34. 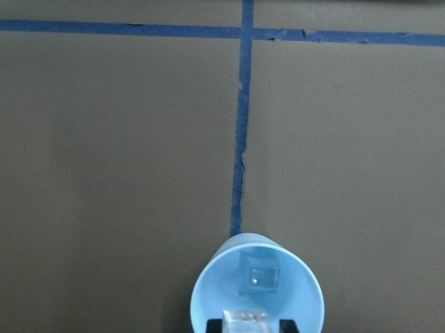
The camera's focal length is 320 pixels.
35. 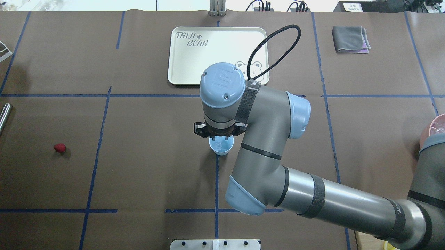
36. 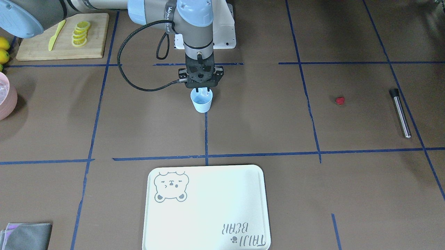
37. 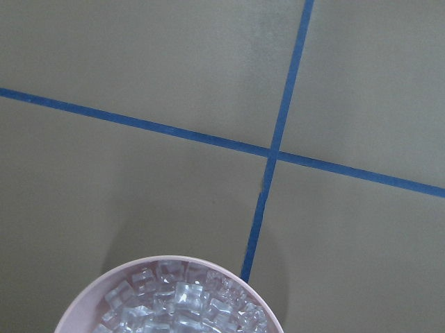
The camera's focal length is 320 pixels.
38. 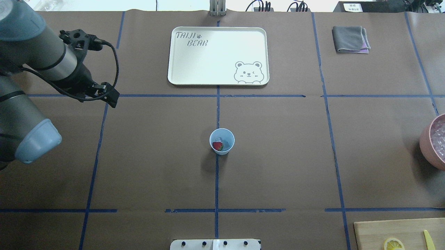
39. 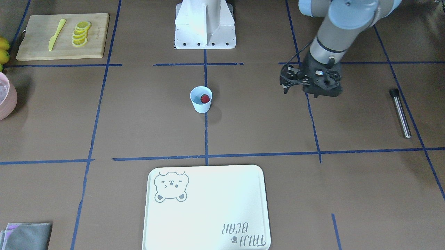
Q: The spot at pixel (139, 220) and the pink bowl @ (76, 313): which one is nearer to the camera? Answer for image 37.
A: the pink bowl @ (76, 313)
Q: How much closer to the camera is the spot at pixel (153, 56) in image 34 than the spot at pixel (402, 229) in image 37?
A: 8.0 cm
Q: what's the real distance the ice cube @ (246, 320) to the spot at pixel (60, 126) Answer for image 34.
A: 21.9 cm
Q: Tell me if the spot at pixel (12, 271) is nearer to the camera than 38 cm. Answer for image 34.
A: yep
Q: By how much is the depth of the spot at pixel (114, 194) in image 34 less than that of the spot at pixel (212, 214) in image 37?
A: 8.6 cm
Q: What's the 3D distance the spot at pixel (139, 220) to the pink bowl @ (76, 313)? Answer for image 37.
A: 11.5 cm
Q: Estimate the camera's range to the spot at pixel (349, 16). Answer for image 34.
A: 26.7 cm
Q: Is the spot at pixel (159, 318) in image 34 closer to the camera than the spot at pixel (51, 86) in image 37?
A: yep
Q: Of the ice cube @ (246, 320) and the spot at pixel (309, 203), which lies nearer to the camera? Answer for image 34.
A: the ice cube @ (246, 320)
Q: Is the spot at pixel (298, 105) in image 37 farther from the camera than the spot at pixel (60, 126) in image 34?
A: yep
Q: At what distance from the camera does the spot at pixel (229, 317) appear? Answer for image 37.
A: 29.7 cm
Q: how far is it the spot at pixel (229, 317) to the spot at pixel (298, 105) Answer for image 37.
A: 23.4 cm
